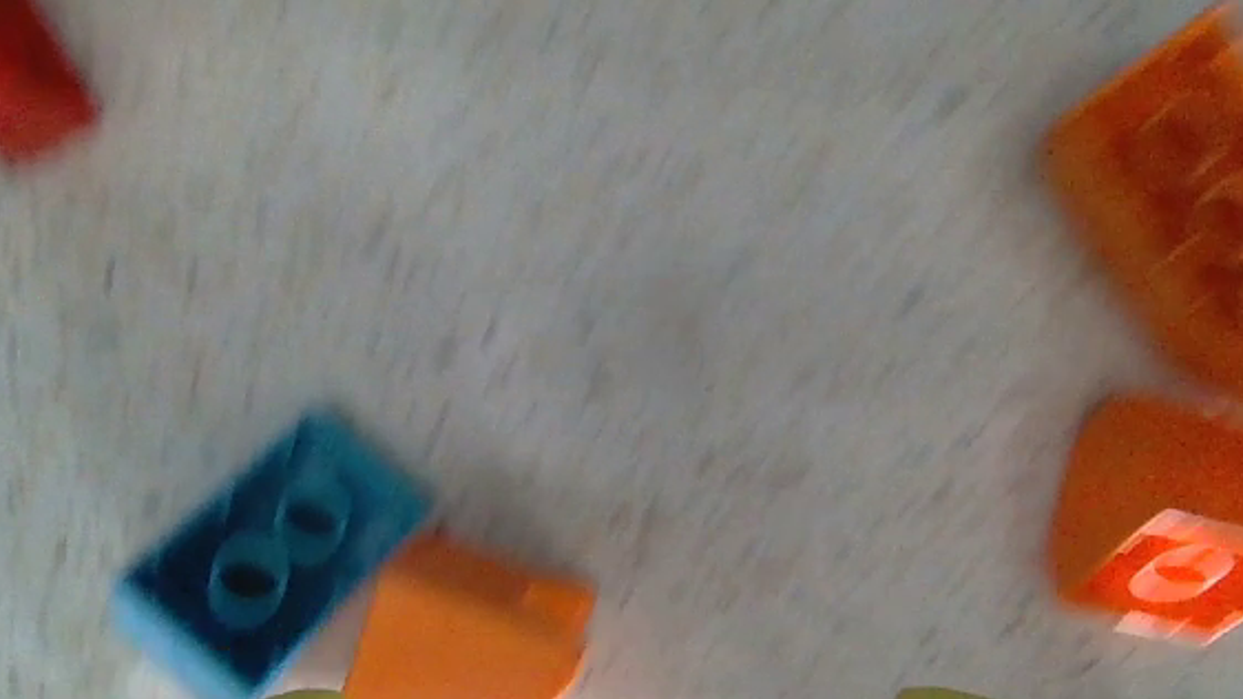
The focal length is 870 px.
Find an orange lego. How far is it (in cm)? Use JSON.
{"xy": [1179, 534], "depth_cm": 14.4}
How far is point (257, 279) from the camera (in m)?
0.18
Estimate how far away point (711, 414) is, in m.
0.17
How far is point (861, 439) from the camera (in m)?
0.17
